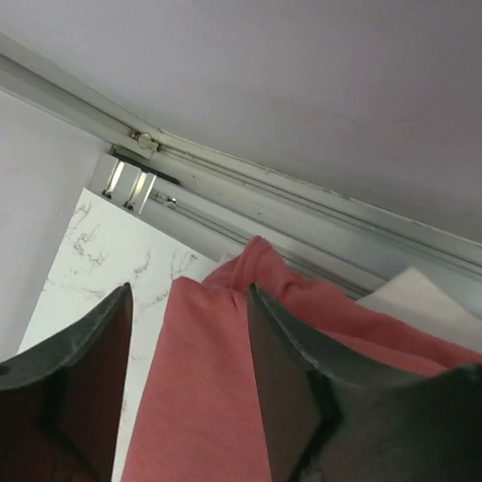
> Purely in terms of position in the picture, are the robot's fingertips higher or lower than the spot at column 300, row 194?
lower
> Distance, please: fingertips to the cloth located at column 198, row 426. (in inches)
3.2 inches
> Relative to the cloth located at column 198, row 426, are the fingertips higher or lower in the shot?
higher
